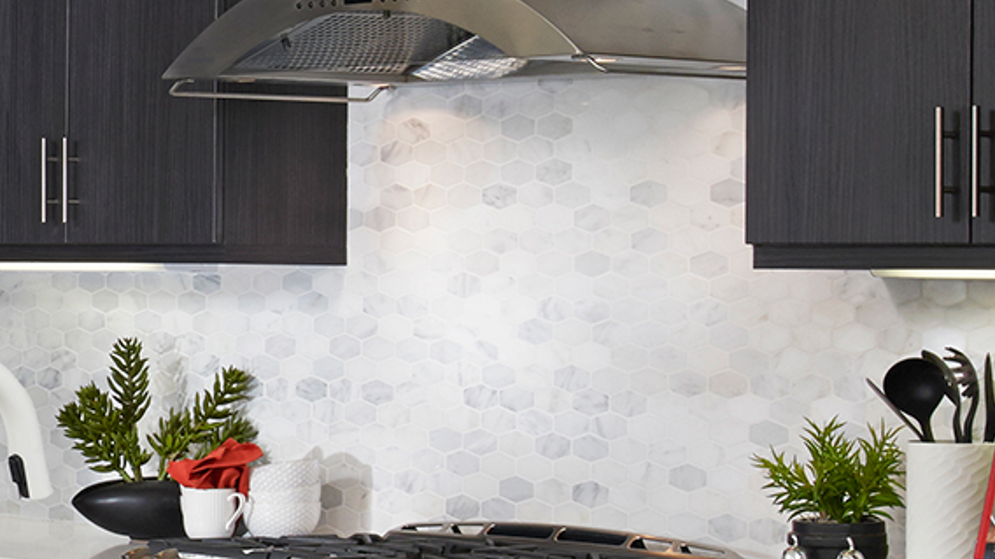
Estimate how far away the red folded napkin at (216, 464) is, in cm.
476.2
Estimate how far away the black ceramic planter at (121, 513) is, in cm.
476.2
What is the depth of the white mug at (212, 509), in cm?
470.3
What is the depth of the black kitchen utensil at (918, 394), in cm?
374.8
